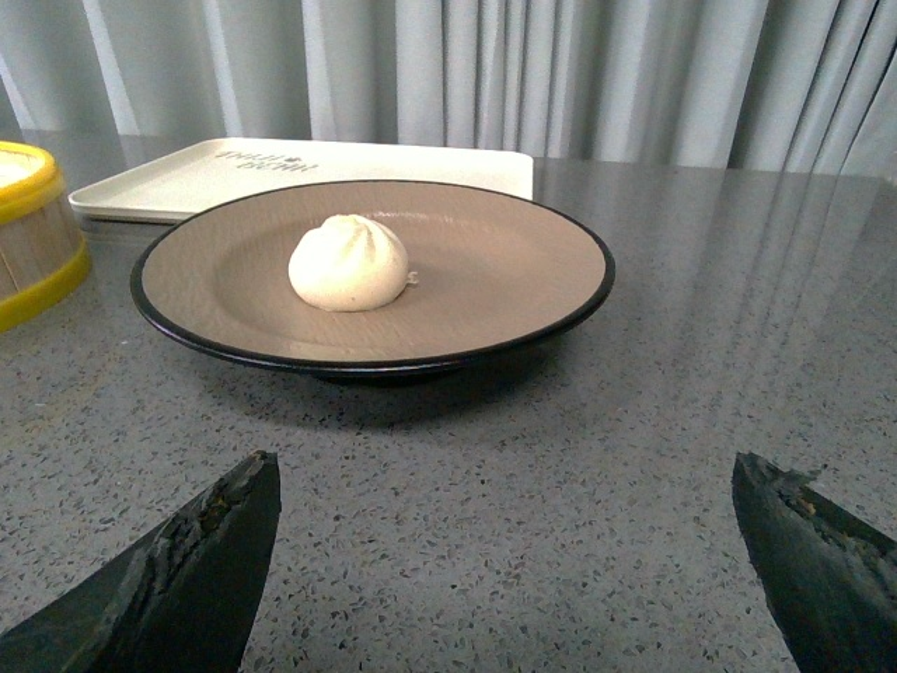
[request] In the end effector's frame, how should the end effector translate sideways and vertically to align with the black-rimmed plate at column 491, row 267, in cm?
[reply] right 1.4 and down 4.8
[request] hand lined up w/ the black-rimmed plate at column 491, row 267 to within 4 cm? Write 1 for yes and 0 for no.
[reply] 0
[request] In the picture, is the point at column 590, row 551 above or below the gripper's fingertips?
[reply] below
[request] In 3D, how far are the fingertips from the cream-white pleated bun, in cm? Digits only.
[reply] 17.0
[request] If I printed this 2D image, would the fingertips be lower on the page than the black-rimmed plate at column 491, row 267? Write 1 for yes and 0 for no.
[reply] 1
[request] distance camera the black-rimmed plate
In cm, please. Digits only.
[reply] 30.9
